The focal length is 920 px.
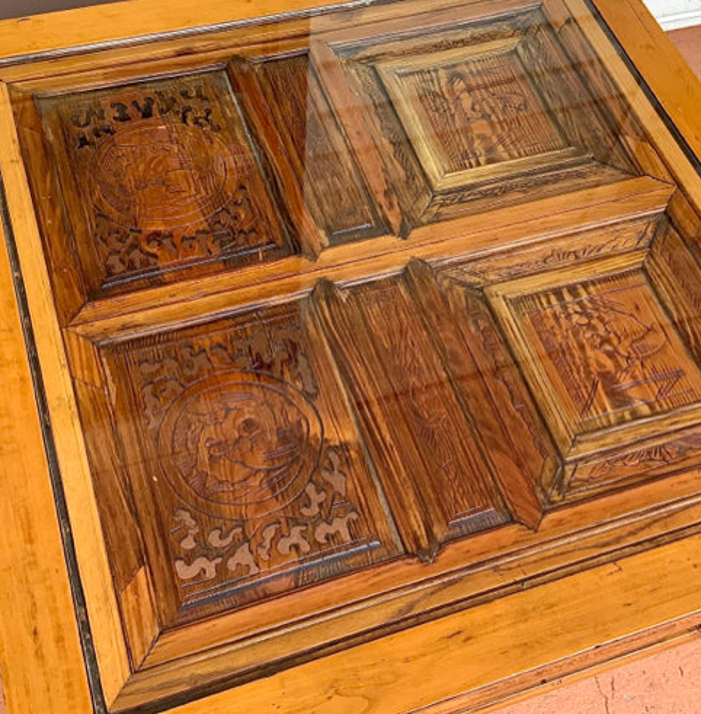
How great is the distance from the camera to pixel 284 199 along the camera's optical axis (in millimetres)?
1043

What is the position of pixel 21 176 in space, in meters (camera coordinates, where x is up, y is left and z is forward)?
(0.20, 0.36, 1.03)

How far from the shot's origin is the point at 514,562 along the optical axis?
0.83m

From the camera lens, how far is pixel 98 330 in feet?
3.06

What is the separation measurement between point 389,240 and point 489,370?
192 millimetres

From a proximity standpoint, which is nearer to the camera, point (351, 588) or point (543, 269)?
point (351, 588)

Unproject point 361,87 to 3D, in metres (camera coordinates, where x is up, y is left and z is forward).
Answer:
(0.33, -0.01, 1.14)

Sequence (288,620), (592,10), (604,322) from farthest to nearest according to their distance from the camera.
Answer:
(592,10)
(604,322)
(288,620)

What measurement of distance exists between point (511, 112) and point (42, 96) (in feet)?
1.85

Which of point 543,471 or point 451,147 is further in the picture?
point 451,147

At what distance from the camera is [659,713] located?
1.22 m

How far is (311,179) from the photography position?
1.06 meters

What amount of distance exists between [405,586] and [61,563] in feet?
0.99

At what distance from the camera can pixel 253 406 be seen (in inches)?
35.7

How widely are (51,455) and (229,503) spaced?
6.7 inches

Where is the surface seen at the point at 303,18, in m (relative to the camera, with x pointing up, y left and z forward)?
(0.43, 0.06, 1.18)

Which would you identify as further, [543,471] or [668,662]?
[668,662]

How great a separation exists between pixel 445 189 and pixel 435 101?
0.15 m

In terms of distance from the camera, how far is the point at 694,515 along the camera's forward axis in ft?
2.85

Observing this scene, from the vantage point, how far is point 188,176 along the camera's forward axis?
3.48 ft

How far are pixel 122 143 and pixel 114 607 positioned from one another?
0.55 metres

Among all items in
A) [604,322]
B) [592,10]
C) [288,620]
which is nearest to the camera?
[288,620]

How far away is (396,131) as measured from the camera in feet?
3.64
